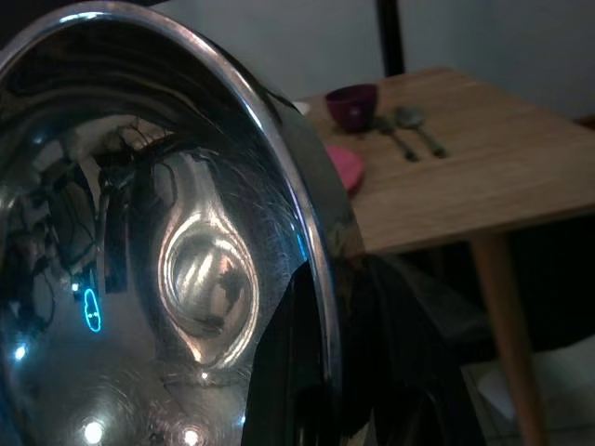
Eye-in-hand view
How far off is the surface at (157, 94) from whoever took this picture? -> 12.1 cm
What's the distance to the surface at (403, 120) from the camera position? -> 62.9 cm
Which is further into the scene, the surface at (185, 269) or the surface at (300, 171)? -> The surface at (185, 269)
Can you tell how far the surface at (189, 169) is from the camera? -> 13.6 cm
